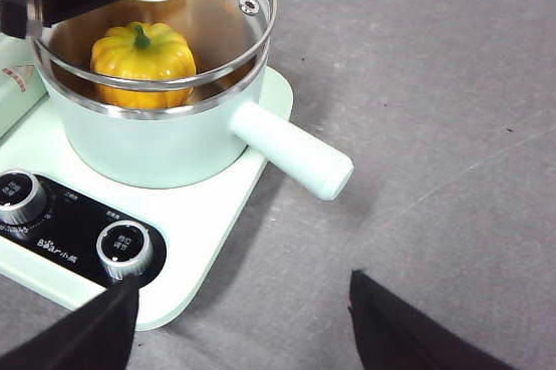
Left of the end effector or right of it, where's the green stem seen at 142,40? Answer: left
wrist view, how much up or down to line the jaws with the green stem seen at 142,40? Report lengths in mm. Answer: up: 46 mm
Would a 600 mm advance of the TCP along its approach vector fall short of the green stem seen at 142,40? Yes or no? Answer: no
